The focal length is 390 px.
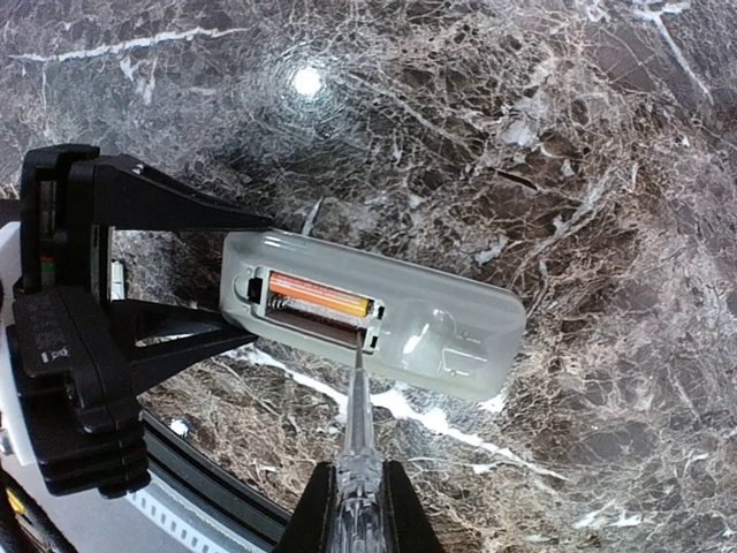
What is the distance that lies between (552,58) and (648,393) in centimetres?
15.7

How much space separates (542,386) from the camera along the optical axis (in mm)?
161

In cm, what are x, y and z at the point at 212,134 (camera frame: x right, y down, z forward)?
(-7.3, -7.2, 18.0)

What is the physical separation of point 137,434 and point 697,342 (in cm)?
21.3

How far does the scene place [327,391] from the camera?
191 mm

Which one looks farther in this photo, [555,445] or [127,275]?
[127,275]

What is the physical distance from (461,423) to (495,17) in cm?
18.3

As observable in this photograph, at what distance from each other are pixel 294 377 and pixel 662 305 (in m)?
0.18

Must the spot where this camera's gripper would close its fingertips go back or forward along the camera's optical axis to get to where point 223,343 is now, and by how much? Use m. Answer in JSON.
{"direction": "forward", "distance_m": 0.074}

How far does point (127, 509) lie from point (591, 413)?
0.37m

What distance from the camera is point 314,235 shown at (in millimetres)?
175

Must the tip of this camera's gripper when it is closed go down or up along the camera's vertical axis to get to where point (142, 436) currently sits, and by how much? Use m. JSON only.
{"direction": "up", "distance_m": 0.020}

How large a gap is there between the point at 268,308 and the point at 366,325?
44mm

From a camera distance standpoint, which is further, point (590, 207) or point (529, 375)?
point (529, 375)

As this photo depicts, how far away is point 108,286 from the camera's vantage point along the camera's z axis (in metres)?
0.16

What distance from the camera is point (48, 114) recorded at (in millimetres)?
214

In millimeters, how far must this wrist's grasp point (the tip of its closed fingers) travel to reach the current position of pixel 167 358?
97

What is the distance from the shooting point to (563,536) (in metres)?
0.17

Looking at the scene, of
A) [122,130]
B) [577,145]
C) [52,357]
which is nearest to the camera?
[52,357]

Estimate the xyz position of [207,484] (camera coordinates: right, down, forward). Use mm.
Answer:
(-103, 142, 233)

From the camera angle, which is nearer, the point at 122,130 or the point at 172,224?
the point at 172,224

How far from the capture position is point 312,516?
6.7cm

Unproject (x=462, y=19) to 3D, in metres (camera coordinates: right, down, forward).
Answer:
(0.044, -0.109, 0.138)

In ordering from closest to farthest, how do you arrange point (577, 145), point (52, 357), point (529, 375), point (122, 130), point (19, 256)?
1. point (52, 357)
2. point (19, 256)
3. point (577, 145)
4. point (529, 375)
5. point (122, 130)

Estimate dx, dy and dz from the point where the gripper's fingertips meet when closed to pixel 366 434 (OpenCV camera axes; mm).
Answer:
(2, -10, 7)

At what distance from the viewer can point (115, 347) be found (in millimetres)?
71

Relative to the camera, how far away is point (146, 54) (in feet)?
0.59
